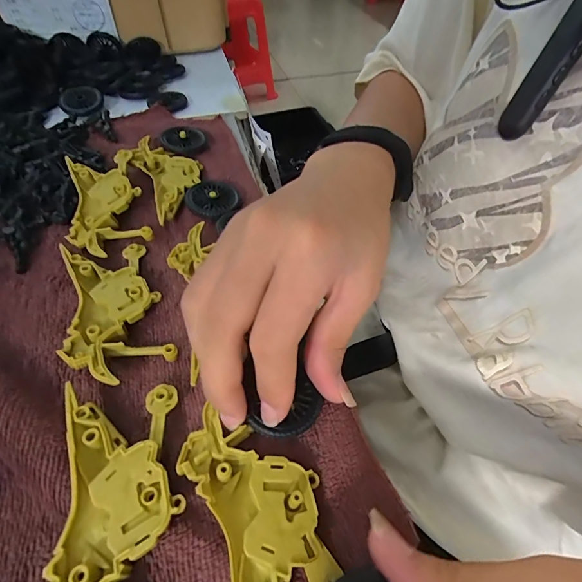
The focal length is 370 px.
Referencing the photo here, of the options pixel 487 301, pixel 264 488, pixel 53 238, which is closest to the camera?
pixel 264 488

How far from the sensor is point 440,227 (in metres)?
0.235

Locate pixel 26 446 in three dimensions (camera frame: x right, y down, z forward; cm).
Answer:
(-11.0, 6.5, 15.3)

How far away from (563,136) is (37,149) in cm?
34.2

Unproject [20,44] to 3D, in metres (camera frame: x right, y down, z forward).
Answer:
(-0.274, -0.250, 0.371)

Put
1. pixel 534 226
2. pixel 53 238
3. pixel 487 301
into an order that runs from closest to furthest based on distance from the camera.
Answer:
pixel 534 226 → pixel 487 301 → pixel 53 238

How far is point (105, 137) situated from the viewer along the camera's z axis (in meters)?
0.318

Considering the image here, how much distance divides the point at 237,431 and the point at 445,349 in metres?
0.128

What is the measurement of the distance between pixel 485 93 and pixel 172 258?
0.190 m

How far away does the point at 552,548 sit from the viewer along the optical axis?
0.783 feet

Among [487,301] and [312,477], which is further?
[487,301]

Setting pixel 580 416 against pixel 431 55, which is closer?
pixel 580 416

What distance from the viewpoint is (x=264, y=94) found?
2.090 meters

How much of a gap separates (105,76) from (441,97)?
332 millimetres

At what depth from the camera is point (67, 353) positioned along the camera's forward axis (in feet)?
0.589

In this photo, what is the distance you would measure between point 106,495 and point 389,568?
106mm

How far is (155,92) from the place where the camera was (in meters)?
0.383

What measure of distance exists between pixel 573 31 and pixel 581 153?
0.048 metres

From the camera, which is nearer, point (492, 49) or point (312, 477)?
point (312, 477)

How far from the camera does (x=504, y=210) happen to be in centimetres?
19.1

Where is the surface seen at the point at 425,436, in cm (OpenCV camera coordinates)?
(9.5, 10.3, 25.8)

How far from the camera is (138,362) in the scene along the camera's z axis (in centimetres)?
18.9

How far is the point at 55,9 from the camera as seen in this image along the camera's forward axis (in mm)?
398
